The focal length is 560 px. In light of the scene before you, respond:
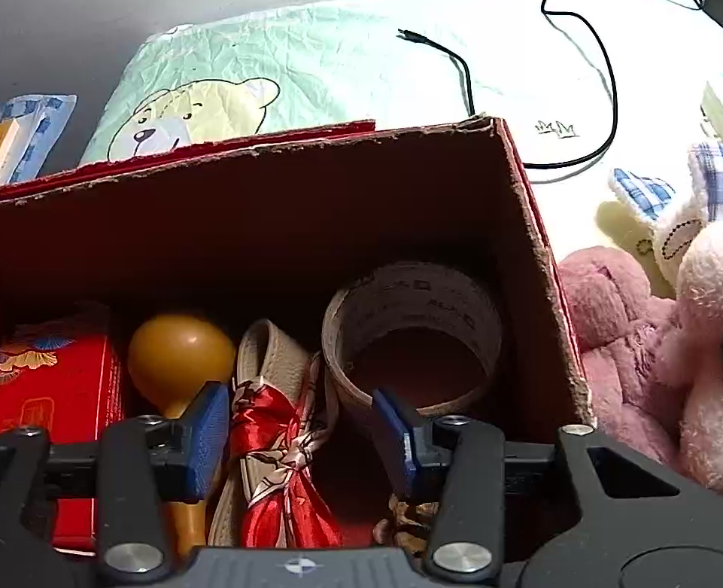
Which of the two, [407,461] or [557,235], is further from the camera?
[557,235]

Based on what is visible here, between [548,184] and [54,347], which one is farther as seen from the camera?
[548,184]

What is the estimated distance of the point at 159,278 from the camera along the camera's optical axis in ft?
0.92

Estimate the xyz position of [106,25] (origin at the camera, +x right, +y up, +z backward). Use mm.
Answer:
(-301, 321, -568)

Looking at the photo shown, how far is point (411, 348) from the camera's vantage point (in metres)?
0.30

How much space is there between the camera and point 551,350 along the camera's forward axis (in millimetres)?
170

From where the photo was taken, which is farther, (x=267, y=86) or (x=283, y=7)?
(x=283, y=7)

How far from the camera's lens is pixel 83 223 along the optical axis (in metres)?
0.24

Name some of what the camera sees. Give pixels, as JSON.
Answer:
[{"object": "black cable", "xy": [580, 18]}]

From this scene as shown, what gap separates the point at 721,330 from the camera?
19.6 cm

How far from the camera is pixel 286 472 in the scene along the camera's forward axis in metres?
0.23

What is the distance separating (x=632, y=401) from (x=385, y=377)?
128 mm

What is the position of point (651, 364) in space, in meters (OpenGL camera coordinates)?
(0.137, -0.035, -0.238)

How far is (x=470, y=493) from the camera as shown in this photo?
0.248 ft

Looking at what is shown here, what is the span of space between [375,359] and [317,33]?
37.1cm

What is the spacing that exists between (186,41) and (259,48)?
104 mm

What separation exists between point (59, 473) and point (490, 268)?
216 millimetres

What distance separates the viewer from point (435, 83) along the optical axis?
0.45 meters
